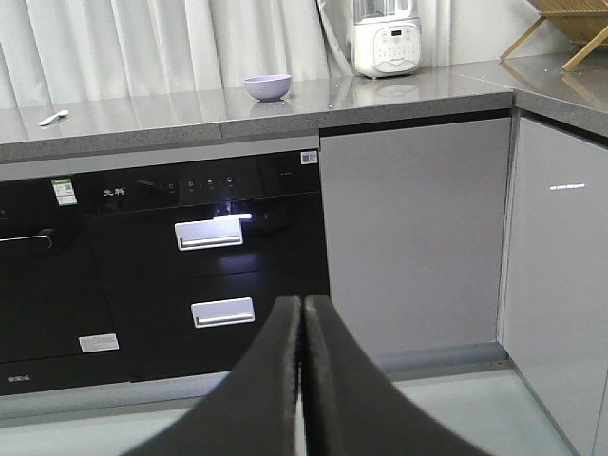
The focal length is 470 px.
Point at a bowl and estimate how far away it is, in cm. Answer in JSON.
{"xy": [267, 86], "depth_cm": 125.2}
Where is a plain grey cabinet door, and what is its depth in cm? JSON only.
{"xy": [409, 238], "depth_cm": 123.4}
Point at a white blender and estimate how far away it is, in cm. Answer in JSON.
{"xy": [386, 43], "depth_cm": 144.2}
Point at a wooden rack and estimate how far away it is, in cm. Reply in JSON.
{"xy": [568, 29], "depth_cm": 150.8}
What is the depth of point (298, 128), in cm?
109.6
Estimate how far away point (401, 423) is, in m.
0.07
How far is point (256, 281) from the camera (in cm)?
126.5
